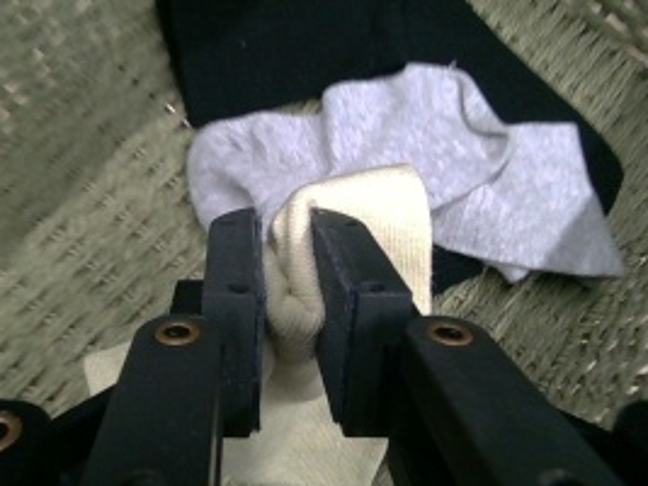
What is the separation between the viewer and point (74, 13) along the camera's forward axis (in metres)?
0.203

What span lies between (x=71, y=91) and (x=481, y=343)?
22.6cm

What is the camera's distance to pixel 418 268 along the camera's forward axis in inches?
4.95

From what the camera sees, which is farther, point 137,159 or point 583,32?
point 583,32

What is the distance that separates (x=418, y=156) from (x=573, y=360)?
0.113m

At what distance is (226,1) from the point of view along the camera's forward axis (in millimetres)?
252

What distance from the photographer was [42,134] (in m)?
0.227

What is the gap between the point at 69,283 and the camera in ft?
0.704

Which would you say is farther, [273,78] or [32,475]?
[273,78]

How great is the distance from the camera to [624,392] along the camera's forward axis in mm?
200

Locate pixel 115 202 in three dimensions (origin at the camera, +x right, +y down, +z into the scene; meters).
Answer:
(-0.094, -0.018, 0.227)

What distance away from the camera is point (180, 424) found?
0.186 ft

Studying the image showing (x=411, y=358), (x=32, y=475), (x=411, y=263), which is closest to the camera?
(x=32, y=475)

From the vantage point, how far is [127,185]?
23.0 centimetres

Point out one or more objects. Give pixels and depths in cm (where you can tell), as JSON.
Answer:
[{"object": "grey sock", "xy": [464, 147], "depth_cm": 23.7}, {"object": "cream sock", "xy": [365, 215]}, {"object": "black sock", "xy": [304, 23], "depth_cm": 26.1}]

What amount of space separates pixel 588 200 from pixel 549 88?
0.218ft

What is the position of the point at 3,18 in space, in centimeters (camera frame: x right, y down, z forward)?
(-11.4, -8.0, 17.3)

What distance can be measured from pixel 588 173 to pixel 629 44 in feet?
0.280
